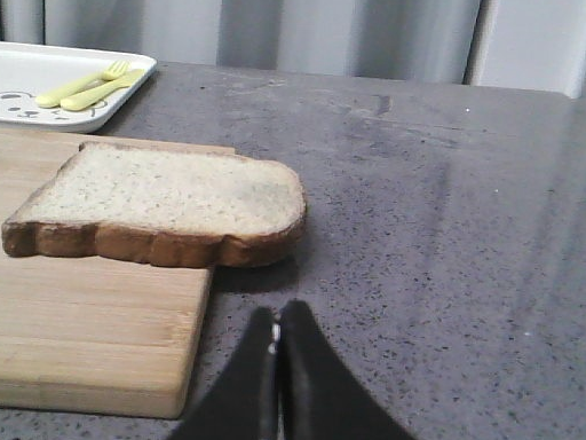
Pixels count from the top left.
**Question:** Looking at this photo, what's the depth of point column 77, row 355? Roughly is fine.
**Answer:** 21cm

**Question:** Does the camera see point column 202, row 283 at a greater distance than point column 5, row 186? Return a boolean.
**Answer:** false

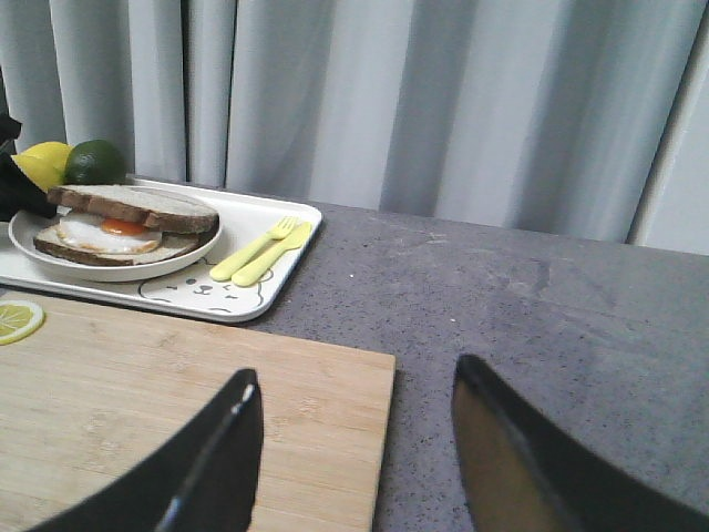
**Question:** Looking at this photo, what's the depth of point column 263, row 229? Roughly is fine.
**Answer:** 65cm

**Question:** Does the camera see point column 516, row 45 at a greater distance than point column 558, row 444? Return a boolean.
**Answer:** true

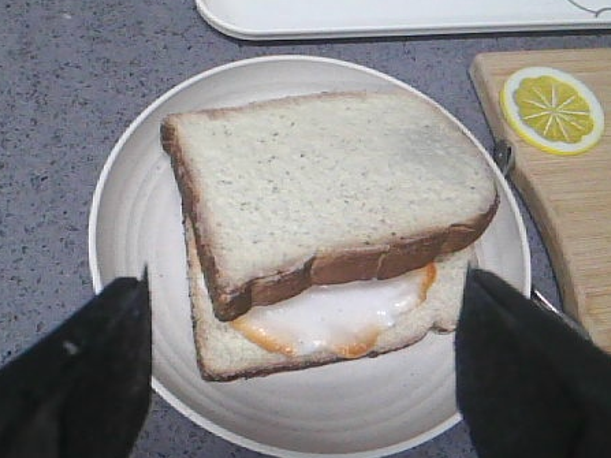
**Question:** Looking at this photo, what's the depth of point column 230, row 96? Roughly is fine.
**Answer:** 34cm

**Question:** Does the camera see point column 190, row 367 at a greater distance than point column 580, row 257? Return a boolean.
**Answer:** false

